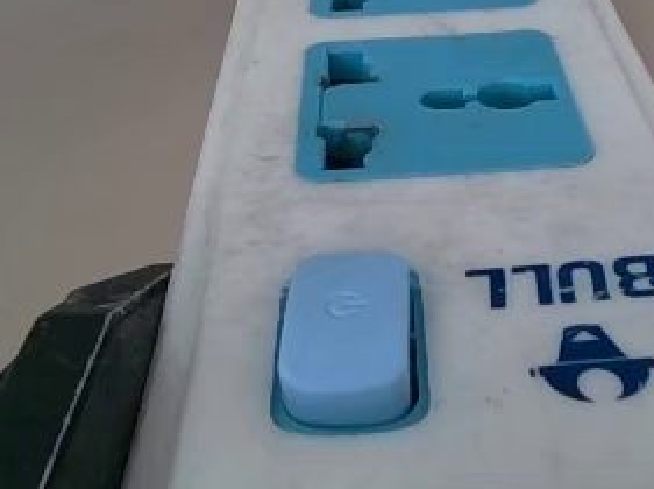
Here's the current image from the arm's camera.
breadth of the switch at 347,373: 1.0 cm.
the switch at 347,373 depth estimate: 6.9 cm.
